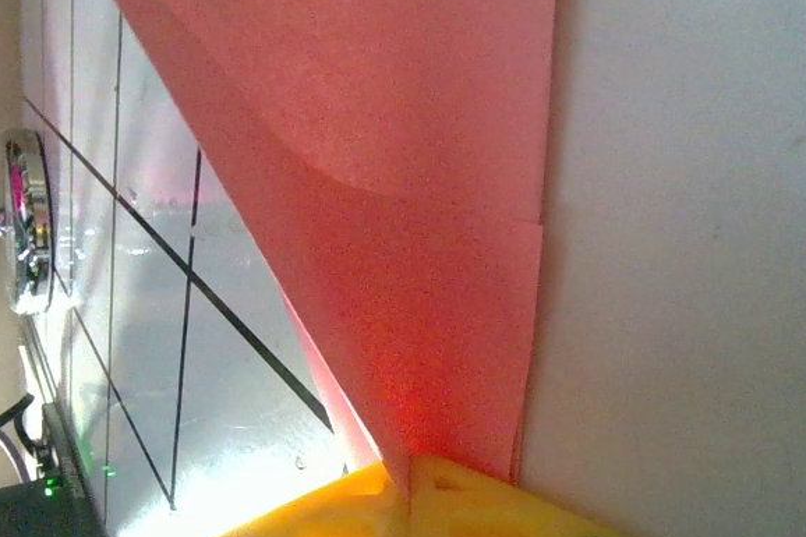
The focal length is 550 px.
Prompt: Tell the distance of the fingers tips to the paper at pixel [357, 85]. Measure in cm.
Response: 6.7

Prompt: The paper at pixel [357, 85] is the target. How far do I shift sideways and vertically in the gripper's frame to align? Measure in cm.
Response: left: 0.8 and up: 6.1

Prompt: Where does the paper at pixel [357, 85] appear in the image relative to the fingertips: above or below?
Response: above

